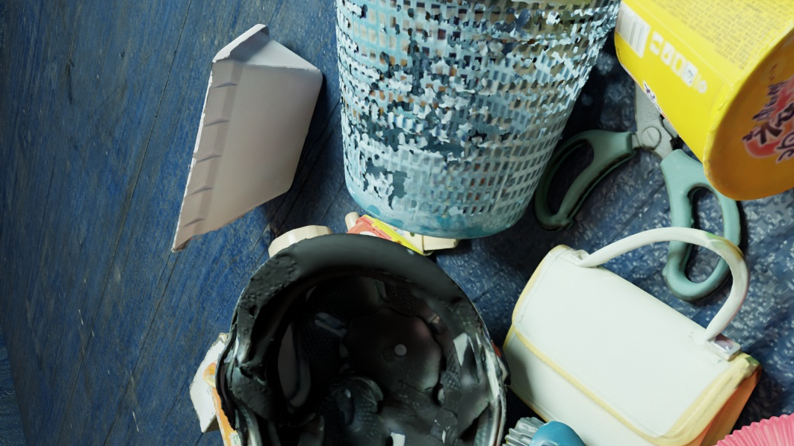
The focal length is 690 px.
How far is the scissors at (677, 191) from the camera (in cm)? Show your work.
Edges: (572, 136), (707, 296)
True span parallel to the image plane: about 15.3 cm
Span in the image = sqrt((707 - 572)^2 + (296 - 136)^2) = 209 px
Distance from the camera = focal length * true span / span in the image = 690 * 15.3 / 209 = 50.5 cm
